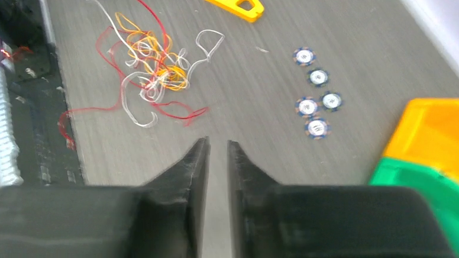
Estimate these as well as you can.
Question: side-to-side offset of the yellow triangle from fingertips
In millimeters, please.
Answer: 15 mm right

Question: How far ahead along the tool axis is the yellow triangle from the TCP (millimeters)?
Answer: Around 420 mm

